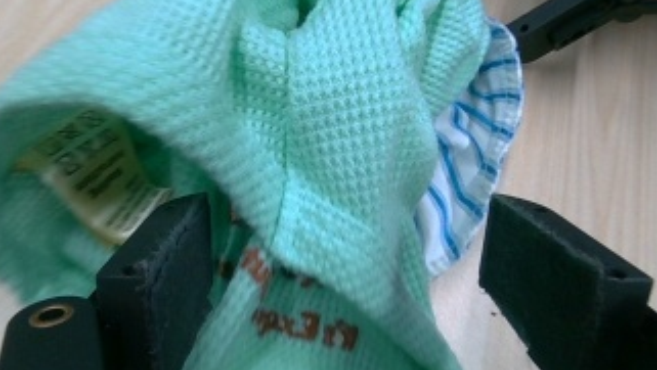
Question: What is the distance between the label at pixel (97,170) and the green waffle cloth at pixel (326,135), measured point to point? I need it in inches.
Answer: 2.2 inches

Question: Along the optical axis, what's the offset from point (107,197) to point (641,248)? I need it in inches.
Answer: 2.5 inches

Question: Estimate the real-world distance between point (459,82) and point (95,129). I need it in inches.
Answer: 4.2 inches

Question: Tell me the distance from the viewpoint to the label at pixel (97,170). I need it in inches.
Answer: 4.1 inches

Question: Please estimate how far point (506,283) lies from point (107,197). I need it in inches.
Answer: 3.7 inches

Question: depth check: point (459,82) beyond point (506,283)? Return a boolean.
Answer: True

